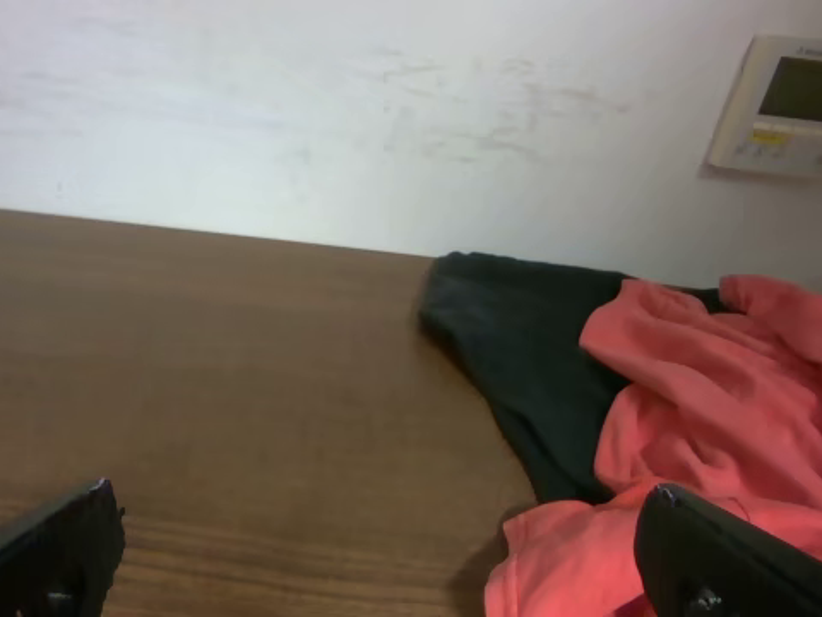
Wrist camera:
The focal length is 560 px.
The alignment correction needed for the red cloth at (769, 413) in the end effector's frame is 9.4 inches to the right and 5.0 inches down.
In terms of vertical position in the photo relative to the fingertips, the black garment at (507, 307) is further up.
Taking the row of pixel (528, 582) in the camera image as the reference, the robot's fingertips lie above it.
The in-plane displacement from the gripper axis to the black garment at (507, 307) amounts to 4.7 inches to the right and 5.7 inches down.
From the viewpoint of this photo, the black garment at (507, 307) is 20.5 inches away.
